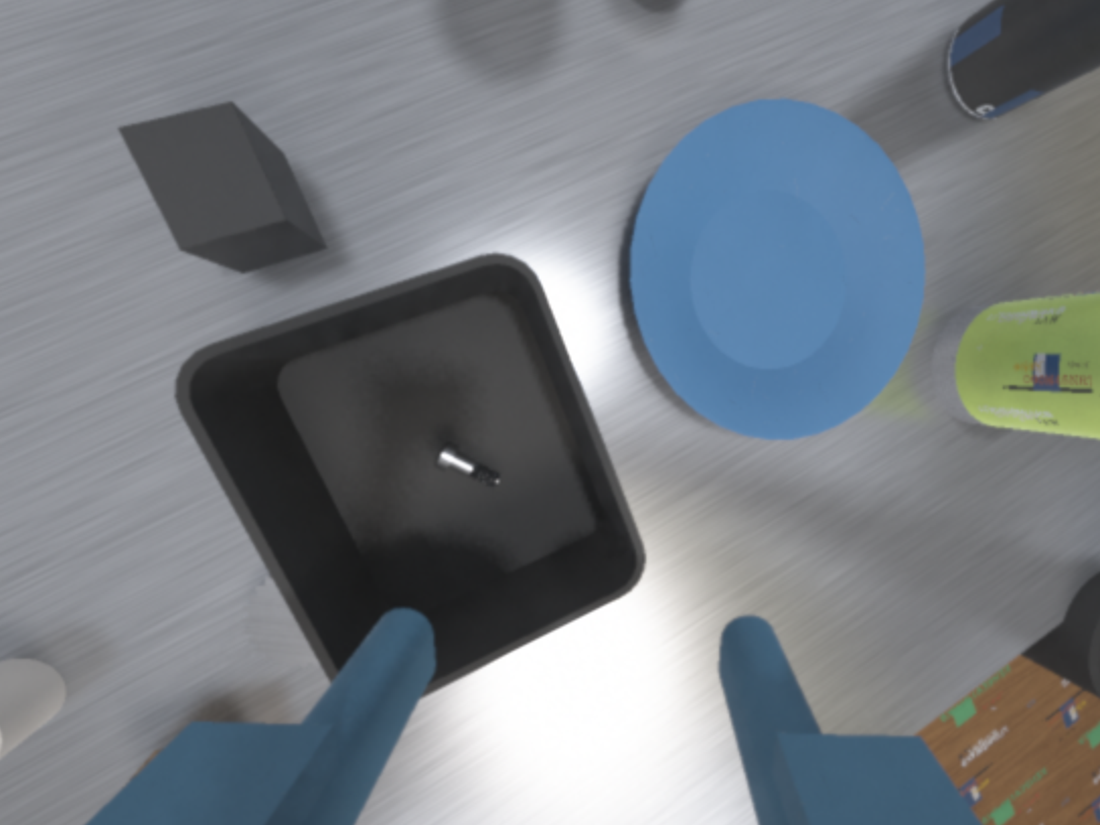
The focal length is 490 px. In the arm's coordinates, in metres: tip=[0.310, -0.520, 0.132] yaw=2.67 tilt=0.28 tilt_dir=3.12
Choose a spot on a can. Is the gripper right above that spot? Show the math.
Can: at (1096, 11)
Going straight down, the gripper lands at: (538, 518)
Gap right in the image ≈ 0.218 m
Gap up in the image ≈ 0.217 m
Image right, in the arm's axes = (cos(yaw), sin(yaw)) = (cos(2.67), sin(2.67)) = (-0.891, 0.454)
Image up, in the arm's axes = (-sin(yaw), cos(yaw)) = (-0.454, -0.891)
Move = gap right × image right + gap up × image up = 0.218 × (-0.891, 0.454) + 0.217 × (-0.454, -0.891) = (-0.293, -0.094) m
Goal = tip + move = (0.310, -0.520) + (-0.293, -0.094) = (0.017, -0.614) m
Length of the move = √((-0.293)² + (-0.094)²) = 0.308 m
Lined up (within 0.02 m)? 0.308 ≥ 0.02, so no
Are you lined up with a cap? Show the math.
Cap: at (9, 708)
Going straight down, the gripper lands at: (538, 518)
Gap right in the image ≈ -0.184 m
Gap up in the image ≈ -0.052 m
Image right, in the arm's axes = (cos(yaw), sin(yaw)) = (cos(2.67), sin(2.67)) = (-0.891, 0.454)
Image up, in the arm's axes = (-sin(yaw), cos(yaw)) = (-0.454, -0.891)
Move = gap right × image right + gap up × image up = -0.184 × (-0.891, 0.454) + (-0.052) × (-0.454, -0.891) = (0.188, -0.037) m
Goal = tip + move = (0.310, -0.520) + (0.188, -0.037) = (0.498, -0.557) m
Length of the move = √(0.188² + (-0.037)²) = 0.192 m
Lined up (within 0.02 m)? 0.192 ≥ 0.02, so no
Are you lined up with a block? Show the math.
Block: at (223, 187)
Going straight down, the gripper lands at: (538, 518)
Gap right in the image ≈ -0.102 m
Gap up in the image ≈ 0.124 m
Image right, in the arm's axes = (cos(yaw), sin(yaw)) = (cos(2.67), sin(2.67)) = (-0.891, 0.454)
Image up, in the arm's axes = (-sin(yaw), cos(yaw)) = (-0.454, -0.891)
Move = gap right × image right + gap up × image up = -0.102 × (-0.891, 0.454) + 0.124 × (-0.454, -0.891) = (0.035, -0.157) m
Goal = tip + move = (0.310, -0.520) + (0.035, -0.157) = (0.345, -0.677) m
Length of the move = √(0.035² + (-0.157)²) = 0.161 m
Lined up (within 0.02 m)? 0.161 ≥ 0.02, so no
